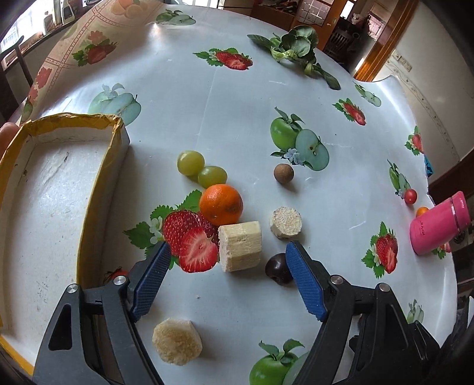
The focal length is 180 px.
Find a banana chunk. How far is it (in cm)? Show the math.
Position in the image: (240, 240)
Edges: (237, 223), (243, 269)
Apparent size = √((243 − 237)² + (269 − 223)²) = 46 px
Actual size ≈ 3.5 cm
Distance from the camera = focal length × actual size / apparent size = 180 × 3.5 / 46 = 13.7 cm
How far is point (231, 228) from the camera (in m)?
0.130
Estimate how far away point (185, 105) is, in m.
0.200
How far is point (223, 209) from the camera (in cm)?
13.8
